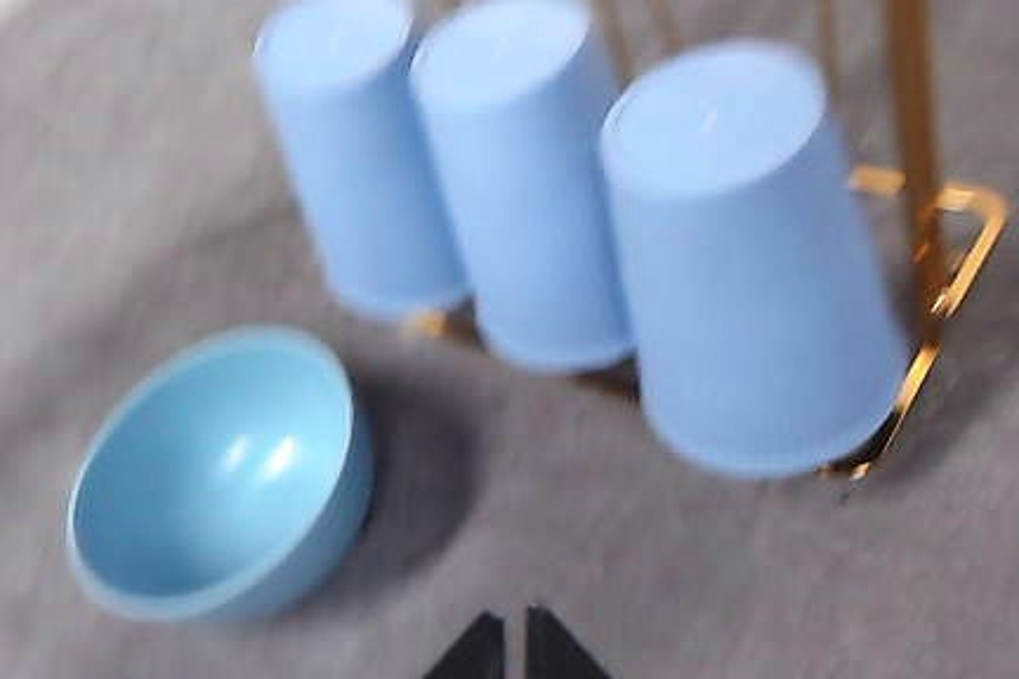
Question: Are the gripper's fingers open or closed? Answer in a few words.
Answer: Nearly closed, with a narrow gap.

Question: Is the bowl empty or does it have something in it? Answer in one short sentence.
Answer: The bowl is empty.

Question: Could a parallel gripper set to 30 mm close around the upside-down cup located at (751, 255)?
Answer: no

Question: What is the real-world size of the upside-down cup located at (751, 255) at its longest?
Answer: 127 mm

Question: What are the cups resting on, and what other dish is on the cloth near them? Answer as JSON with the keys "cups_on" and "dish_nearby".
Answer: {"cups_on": "gold metal rack", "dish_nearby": "light blue bowl"}

